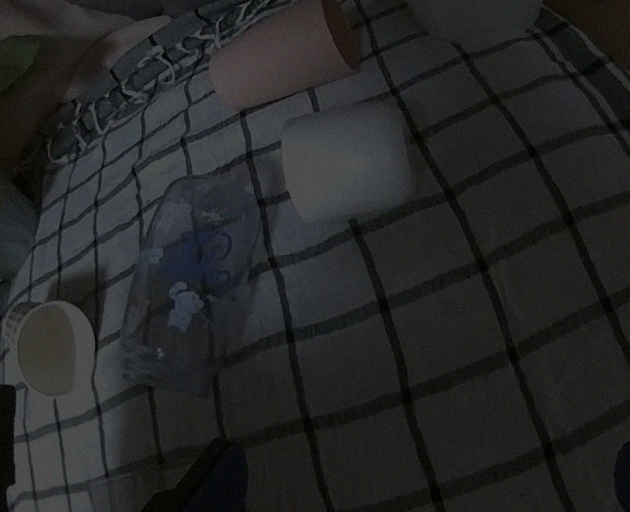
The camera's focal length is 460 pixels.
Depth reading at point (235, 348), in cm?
28.0 cm
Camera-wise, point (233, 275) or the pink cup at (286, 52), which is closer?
Point (233, 275)
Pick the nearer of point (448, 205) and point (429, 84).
Point (448, 205)
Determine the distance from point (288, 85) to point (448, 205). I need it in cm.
16.8 cm
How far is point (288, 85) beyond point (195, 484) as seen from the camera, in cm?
25.5 cm
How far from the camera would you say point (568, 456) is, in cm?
17.4 cm
